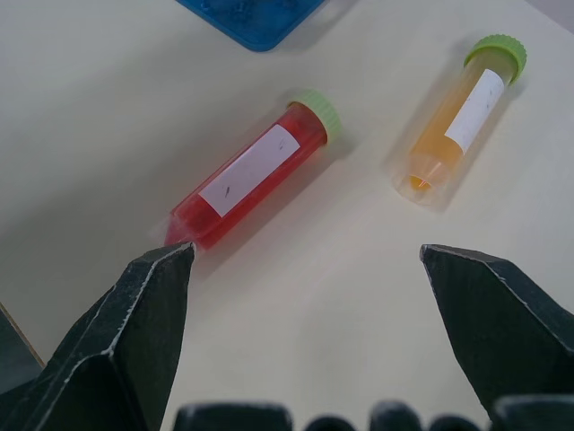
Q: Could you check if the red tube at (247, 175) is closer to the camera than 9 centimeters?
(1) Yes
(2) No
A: 2
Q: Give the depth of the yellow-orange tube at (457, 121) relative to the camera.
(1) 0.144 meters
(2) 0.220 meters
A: 2
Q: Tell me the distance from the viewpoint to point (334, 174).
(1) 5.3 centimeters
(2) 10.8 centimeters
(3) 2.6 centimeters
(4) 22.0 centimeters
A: 4
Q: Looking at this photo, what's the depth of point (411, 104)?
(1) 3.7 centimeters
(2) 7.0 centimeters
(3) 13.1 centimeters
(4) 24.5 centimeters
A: 4
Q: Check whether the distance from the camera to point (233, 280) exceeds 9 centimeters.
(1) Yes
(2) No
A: 1
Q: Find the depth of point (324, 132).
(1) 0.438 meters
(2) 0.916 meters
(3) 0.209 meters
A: 3
